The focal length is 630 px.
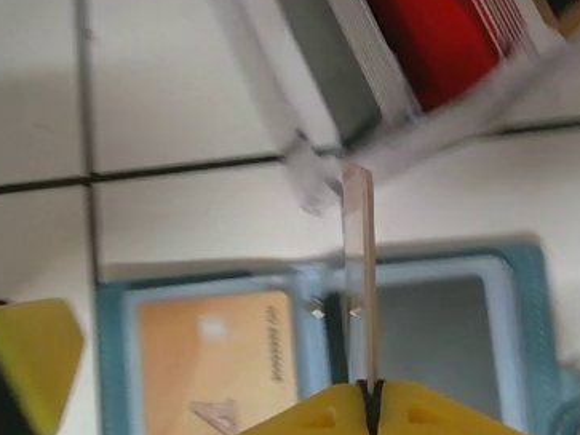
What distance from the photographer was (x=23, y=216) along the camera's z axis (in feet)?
0.85

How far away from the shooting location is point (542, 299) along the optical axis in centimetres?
19.8

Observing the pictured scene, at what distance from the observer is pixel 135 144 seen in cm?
24.7

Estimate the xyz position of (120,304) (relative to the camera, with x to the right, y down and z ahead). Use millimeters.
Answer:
(-59, 31, 232)

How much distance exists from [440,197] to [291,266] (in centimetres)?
5.8

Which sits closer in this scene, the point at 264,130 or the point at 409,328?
the point at 409,328

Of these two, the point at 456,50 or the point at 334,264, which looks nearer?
the point at 456,50

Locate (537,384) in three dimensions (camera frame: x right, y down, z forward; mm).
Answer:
(79, 53, 196)

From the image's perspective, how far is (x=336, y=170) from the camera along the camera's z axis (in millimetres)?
224

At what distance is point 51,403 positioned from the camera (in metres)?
0.16

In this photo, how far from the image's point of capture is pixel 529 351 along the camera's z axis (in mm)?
196

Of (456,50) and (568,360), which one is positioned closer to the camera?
(456,50)

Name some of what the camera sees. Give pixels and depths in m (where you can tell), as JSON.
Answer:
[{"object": "card holder", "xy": [529, 279], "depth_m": 0.199}, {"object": "clear rack", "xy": [313, 127]}]

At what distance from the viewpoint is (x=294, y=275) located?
22.3 centimetres

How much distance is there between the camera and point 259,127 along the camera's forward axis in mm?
233

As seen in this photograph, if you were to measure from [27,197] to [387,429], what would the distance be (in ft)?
0.72

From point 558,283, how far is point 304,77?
114 millimetres

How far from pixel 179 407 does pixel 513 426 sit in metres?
0.11
